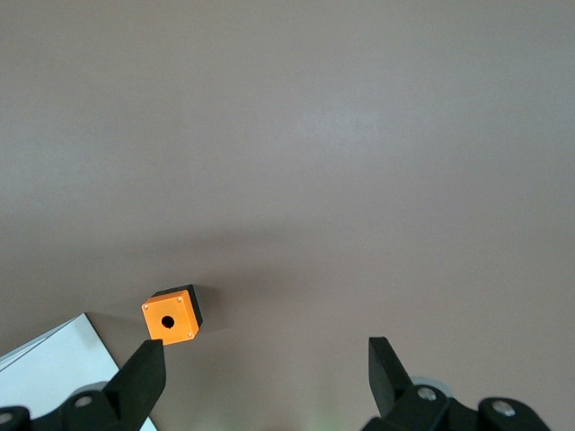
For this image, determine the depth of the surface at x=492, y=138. Roughly 0.595 metres
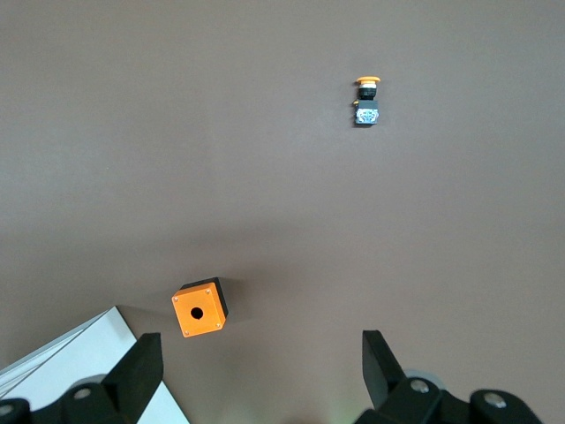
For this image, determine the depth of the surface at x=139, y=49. Roughly 0.595 metres
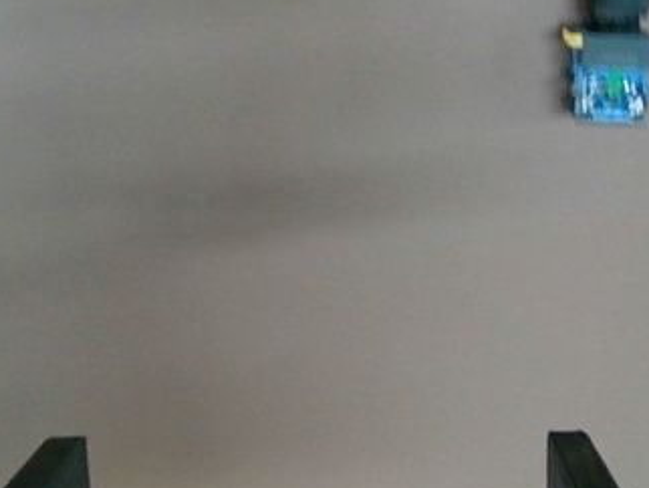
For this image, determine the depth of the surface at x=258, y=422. Roughly 0.450 metres
